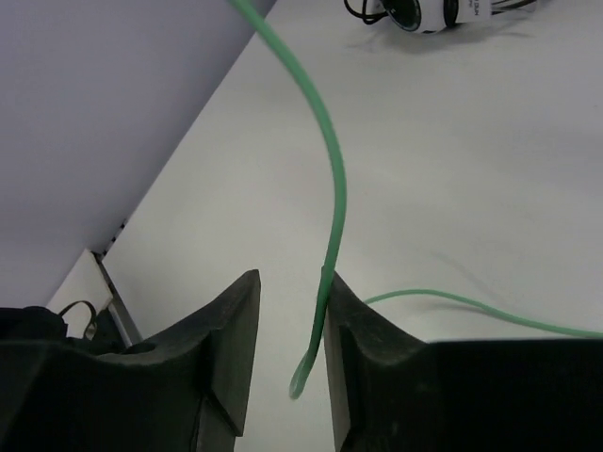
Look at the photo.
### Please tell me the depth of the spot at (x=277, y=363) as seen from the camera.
about 34.2 centimetres

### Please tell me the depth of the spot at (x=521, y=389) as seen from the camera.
about 3.1 centimetres

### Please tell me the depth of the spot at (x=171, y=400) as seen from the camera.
about 5.1 centimetres

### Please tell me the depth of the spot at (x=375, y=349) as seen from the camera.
about 7.1 centimetres

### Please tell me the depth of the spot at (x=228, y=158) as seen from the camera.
about 53.4 centimetres

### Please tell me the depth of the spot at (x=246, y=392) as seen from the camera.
about 10.4 centimetres

